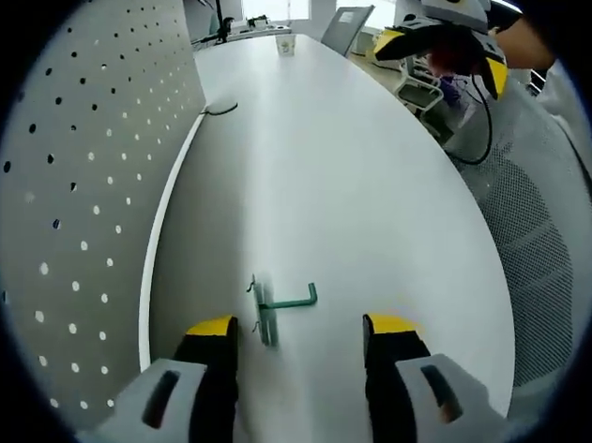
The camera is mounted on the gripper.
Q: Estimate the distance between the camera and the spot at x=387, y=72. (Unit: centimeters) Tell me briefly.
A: About 267 centimeters.
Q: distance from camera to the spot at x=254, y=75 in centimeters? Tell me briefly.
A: About 37 centimeters from the camera.
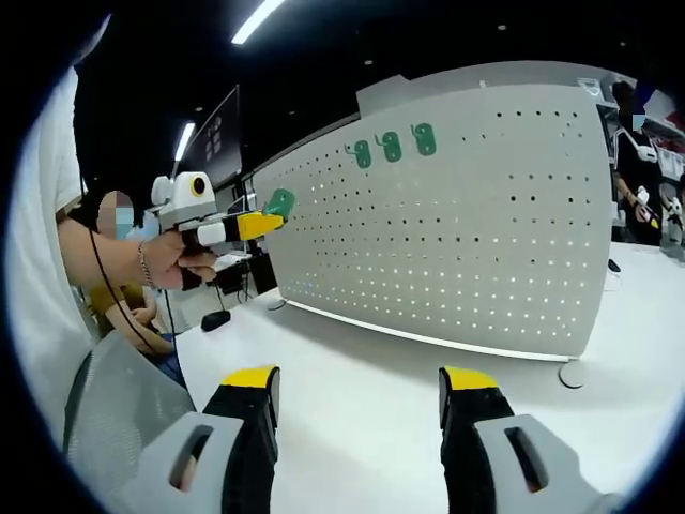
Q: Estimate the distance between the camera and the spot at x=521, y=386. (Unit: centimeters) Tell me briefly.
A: About 21 centimeters.
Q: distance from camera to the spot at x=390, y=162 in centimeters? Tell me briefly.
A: About 30 centimeters from the camera.
